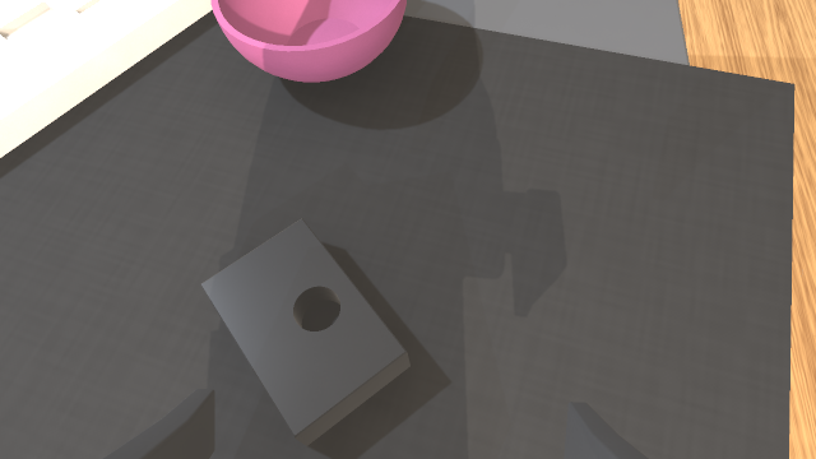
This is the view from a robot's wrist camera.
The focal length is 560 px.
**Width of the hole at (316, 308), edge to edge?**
1.7 cm.

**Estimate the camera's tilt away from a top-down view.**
30 degrees.

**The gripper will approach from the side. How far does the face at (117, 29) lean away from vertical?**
89 degrees.

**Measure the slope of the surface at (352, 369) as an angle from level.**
0 degrees.

